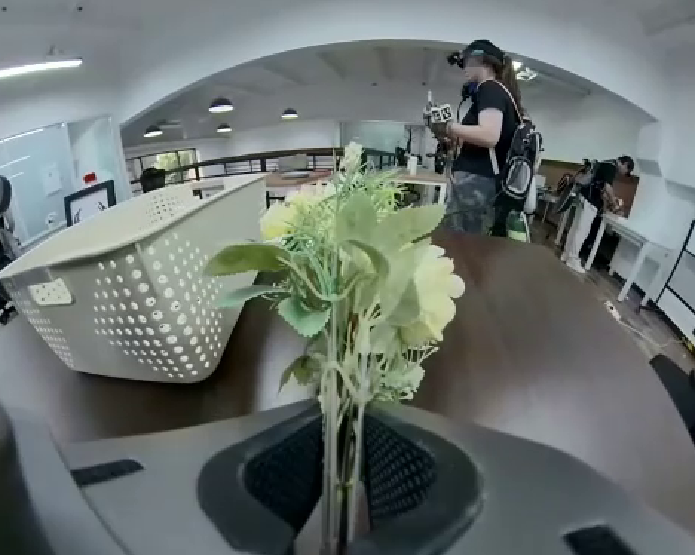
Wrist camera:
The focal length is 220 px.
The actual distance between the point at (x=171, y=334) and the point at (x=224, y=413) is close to 0.076m.
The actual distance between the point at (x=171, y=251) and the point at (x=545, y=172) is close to 5.219m.
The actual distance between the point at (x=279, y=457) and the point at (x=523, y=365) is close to 0.242m.
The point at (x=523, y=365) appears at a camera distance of 0.185m.
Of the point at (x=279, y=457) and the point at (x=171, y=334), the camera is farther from the point at (x=171, y=334).
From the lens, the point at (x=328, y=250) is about 0.112m away.
